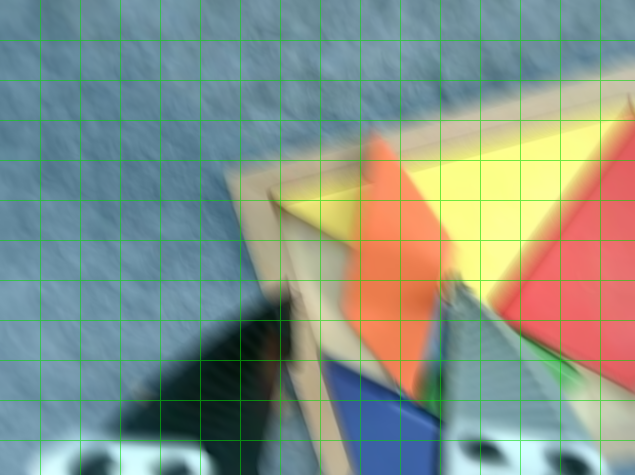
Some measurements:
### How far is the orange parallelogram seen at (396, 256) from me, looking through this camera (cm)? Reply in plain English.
It's about 12.9 cm away.

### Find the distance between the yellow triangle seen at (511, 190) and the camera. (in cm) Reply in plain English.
12.9 cm.

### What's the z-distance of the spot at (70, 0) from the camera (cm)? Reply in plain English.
Roughly 12.7 cm.

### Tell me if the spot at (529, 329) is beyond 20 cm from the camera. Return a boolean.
False

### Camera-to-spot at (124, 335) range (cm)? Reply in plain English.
Somewhere near 15.3 cm.

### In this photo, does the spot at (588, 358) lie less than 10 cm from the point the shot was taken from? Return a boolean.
False

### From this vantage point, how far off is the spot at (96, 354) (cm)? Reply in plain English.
15.5 cm or so.

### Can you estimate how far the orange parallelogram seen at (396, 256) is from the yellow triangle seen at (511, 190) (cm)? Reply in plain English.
Looks like 3.6 cm.

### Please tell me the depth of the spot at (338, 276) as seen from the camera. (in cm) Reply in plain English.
14.5 cm or so.

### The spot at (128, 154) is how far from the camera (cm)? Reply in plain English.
13.8 cm or so.

